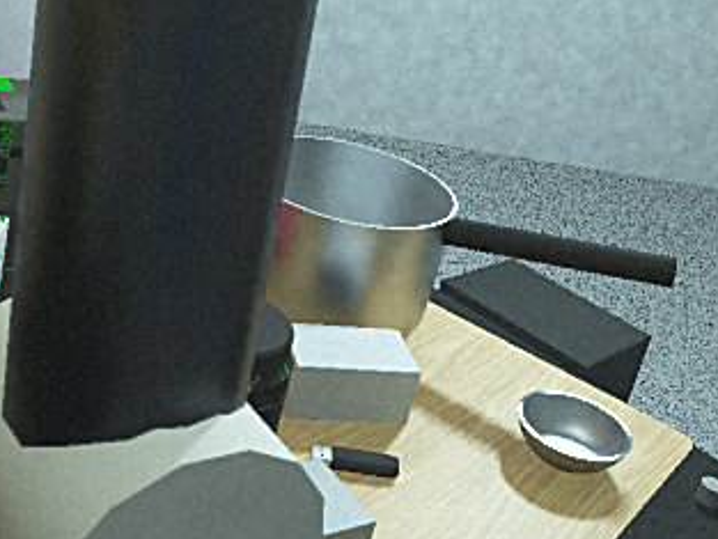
Input: Would you say the bowl at column 572, row 432 lies more than 1900 mm from where the camera is? Write 1 for yes and 0 for no.
Output: 0
Input: Would you say the block at column 349, row 375 lies more than 300 mm from where the camera is? Write 1 for yes and 0 for no.
Output: 1
Input: Would you say the USB stick at column 356, row 462 lies more than 1500 mm from where the camera is? Write 1 for yes and 0 for no.
Output: 0
Input: Would you say the spot at column 324, row 471 lies more than 1000 mm from where the camera is? Write 1 for yes and 0 for no.
Output: 0
